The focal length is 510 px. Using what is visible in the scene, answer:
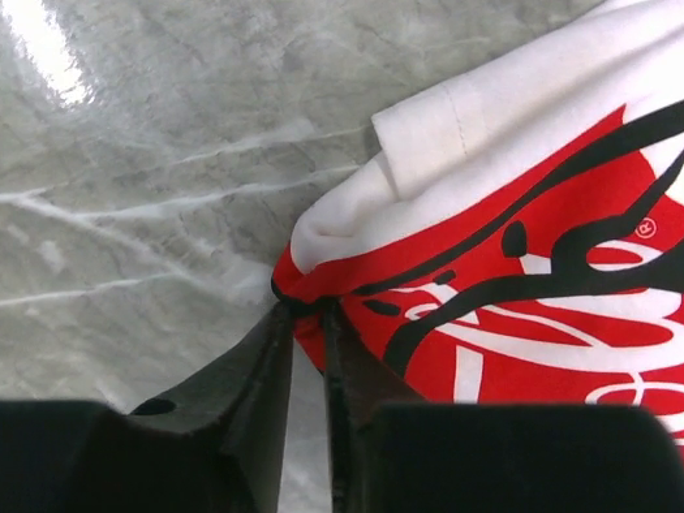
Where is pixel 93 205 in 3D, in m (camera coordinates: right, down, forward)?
(-0.065, -0.014, 0.131)

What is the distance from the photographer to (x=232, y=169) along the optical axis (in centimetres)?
13.4

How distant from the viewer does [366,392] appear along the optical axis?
0.083m

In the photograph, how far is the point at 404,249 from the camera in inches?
4.99

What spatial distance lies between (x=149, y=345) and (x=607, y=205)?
0.130 metres

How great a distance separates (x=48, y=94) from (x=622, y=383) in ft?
0.557

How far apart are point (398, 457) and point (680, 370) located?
0.147m

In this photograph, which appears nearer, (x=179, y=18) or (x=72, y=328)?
(x=179, y=18)

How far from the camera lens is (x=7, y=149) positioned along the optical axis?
0.122m

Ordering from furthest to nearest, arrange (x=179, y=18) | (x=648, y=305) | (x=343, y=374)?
1. (x=648, y=305)
2. (x=179, y=18)
3. (x=343, y=374)

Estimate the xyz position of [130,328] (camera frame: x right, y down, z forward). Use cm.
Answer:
(-6.2, 2.1, 14.7)

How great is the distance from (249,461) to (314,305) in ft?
0.212

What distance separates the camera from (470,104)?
121 mm

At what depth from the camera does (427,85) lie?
13.5 cm

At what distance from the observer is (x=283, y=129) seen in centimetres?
13.3

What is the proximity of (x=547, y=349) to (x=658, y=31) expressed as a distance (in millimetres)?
83

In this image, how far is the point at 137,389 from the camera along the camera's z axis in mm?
156

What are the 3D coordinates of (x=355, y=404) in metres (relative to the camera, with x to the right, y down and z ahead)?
(0.002, 0.022, 0.077)

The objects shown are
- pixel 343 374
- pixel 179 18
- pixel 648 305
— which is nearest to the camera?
pixel 343 374

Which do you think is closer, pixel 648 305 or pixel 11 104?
pixel 11 104

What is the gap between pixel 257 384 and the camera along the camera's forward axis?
0.286ft

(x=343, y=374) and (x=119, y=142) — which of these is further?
(x=119, y=142)

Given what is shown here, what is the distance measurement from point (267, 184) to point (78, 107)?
1.96 inches
